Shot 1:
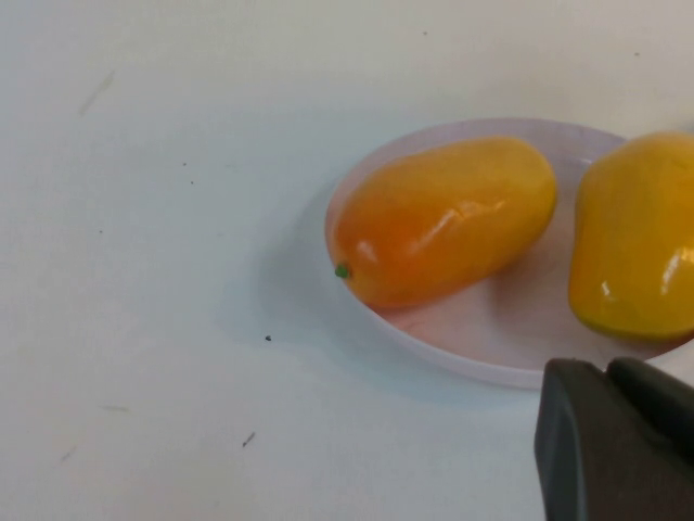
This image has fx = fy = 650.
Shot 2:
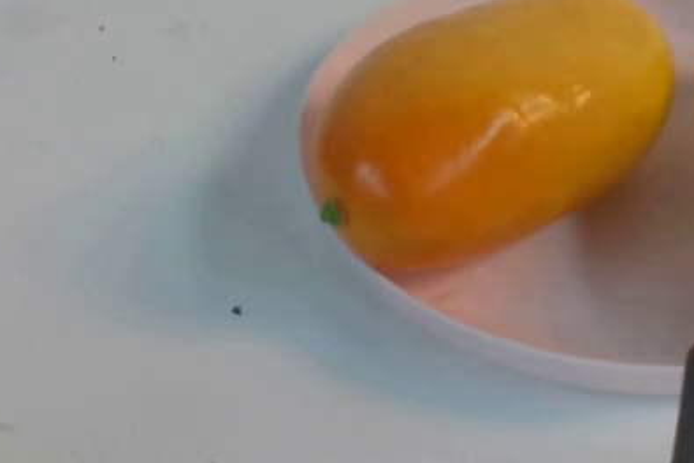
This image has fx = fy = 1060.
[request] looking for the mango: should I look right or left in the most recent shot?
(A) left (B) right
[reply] (B)
